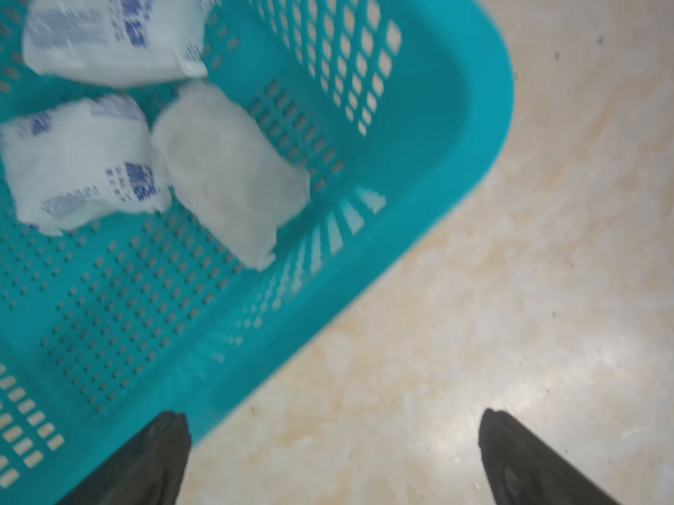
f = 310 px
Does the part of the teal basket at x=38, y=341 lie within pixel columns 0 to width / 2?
yes
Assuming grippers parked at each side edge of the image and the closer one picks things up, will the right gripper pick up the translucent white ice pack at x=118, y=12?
no
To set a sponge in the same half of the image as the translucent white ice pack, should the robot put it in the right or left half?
left
